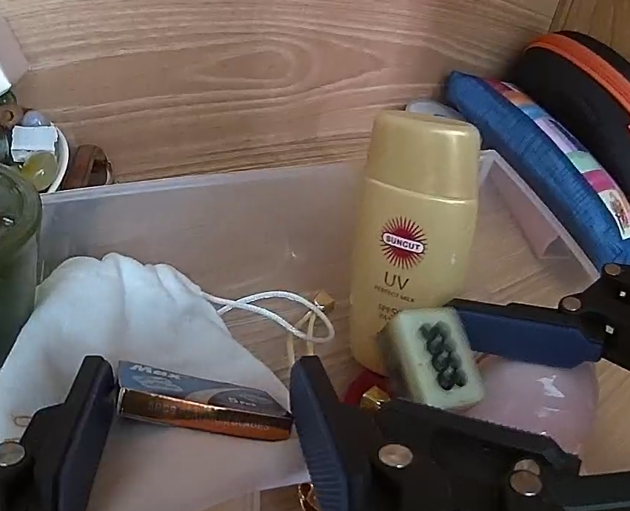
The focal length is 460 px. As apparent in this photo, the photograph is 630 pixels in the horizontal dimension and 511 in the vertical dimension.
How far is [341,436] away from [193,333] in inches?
2.97

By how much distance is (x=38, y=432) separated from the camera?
0.075 meters

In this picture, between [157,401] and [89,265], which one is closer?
[157,401]

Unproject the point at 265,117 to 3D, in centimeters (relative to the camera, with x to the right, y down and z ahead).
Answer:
(-3.0, -9.0, 28.8)

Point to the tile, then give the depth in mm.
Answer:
(431, 361), 136 mm

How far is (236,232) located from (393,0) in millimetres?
208

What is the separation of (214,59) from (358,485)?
0.236m

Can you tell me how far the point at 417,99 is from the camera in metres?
0.347

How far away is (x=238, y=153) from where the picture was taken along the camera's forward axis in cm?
29.3

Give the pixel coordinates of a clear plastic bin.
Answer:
(205, 213)

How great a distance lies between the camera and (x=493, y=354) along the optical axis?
6.15 inches

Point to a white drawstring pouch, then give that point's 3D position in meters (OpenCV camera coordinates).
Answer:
(131,324), at (-0.058, 0.022, 0.135)

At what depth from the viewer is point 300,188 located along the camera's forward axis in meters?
0.169

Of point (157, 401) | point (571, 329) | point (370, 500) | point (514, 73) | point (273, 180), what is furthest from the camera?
point (514, 73)

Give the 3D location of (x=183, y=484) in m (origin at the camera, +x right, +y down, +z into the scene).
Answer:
(-0.027, 0.051, 0.088)

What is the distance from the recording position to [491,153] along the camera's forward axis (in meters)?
0.211

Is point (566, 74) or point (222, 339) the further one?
point (566, 74)

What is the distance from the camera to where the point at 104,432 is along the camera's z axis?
9.2 centimetres

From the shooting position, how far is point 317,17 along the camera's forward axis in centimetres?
25.4

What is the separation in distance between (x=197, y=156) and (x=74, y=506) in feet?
0.792
